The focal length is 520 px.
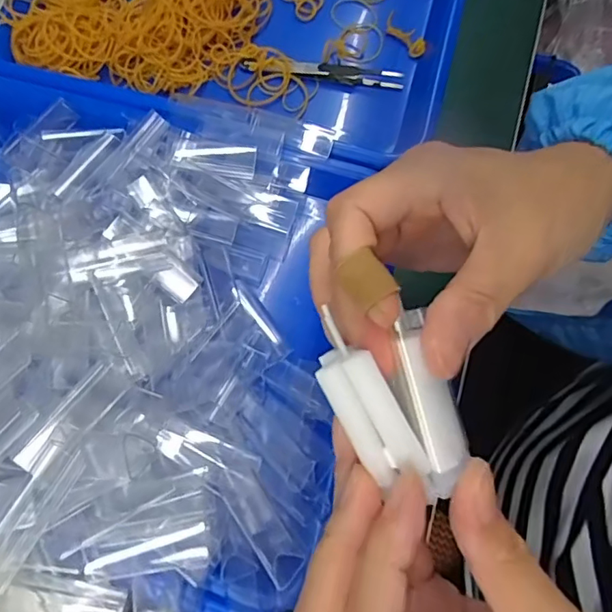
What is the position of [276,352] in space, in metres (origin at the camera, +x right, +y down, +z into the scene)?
(-0.021, 0.025, 0.317)

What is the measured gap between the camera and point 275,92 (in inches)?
14.16

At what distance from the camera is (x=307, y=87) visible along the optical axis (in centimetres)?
36.4

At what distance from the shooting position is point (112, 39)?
34.6cm

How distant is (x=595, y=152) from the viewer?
230mm

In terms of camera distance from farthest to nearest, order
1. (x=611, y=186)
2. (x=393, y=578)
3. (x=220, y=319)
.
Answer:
(x=220, y=319) > (x=611, y=186) > (x=393, y=578)

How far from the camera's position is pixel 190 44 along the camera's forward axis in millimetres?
349

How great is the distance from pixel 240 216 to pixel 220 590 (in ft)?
0.653

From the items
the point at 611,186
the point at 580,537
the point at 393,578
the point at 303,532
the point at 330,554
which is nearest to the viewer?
the point at 393,578

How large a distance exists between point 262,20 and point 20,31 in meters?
0.182

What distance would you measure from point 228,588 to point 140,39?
34.3 centimetres

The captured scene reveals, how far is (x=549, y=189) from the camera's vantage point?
8.35 inches

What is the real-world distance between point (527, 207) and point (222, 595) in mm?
229

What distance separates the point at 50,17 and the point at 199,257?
0.719ft

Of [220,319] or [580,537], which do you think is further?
[580,537]

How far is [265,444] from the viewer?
28.8 cm

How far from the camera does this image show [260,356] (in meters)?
0.312

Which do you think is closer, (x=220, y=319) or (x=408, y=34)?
(x=220, y=319)

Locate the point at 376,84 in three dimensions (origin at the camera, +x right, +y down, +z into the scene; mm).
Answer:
(48, -163, 365)

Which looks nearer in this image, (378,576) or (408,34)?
(378,576)

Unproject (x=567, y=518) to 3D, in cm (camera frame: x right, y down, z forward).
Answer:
(15.0, 12.0, 35.0)

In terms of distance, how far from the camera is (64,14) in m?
0.338

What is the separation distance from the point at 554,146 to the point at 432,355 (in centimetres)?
12.5
